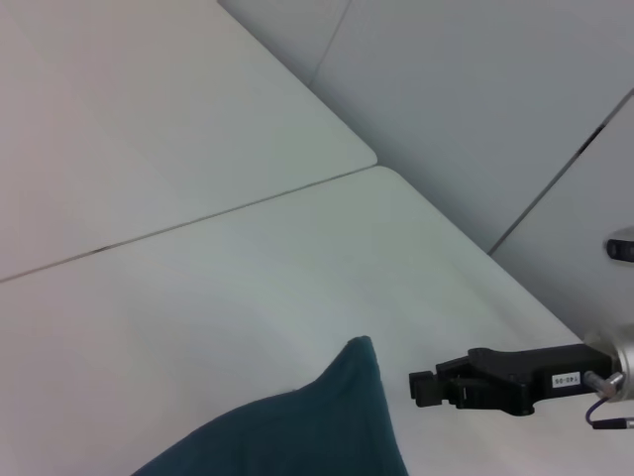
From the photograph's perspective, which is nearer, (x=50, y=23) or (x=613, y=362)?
(x=613, y=362)

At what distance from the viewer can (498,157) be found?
80.5cm

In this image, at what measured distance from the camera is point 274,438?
1.564ft

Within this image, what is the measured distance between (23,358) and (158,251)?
0.534 ft

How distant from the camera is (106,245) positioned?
55.2 centimetres

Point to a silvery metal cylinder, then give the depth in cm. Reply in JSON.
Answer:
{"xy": [616, 353], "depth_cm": 46.7}

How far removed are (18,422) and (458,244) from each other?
567 mm

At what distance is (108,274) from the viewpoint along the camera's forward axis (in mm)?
530

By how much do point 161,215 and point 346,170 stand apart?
0.975ft

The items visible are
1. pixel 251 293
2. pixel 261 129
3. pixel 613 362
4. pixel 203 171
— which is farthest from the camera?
pixel 261 129

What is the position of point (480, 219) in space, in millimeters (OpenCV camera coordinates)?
(238, -32, 847)

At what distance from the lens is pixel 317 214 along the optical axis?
719 mm

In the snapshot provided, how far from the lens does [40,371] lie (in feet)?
1.453

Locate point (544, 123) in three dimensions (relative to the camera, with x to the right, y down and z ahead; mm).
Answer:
(290, -148, 756)

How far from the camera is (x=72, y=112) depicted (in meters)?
0.664

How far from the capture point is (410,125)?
87.3cm

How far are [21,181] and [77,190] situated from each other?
0.160 ft
